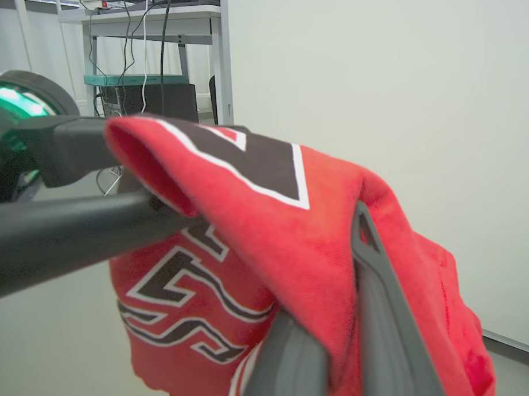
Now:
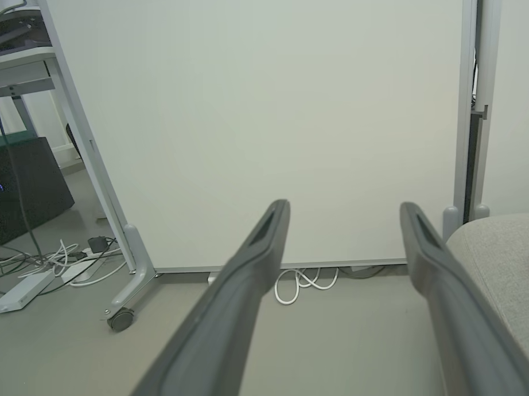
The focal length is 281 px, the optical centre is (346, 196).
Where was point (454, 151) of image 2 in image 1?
out of view
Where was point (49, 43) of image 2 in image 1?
[218, 3]
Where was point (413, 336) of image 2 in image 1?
out of view
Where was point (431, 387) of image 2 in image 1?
out of view
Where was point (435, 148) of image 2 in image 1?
out of view
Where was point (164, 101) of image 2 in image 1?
[307, 84]
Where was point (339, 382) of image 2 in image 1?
out of view
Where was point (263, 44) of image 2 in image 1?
[435, 43]
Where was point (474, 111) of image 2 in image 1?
out of view
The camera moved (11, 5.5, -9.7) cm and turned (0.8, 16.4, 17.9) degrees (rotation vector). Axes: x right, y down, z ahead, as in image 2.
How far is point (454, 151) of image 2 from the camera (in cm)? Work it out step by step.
In image 1: out of view, so can't triangulate
Estimated depth ≈ 69.5 cm
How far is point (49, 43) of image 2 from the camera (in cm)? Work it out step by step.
In image 1: (218, 3)
Lens distortion: too large to triangulate
Estimated depth ≈ 72.3 cm
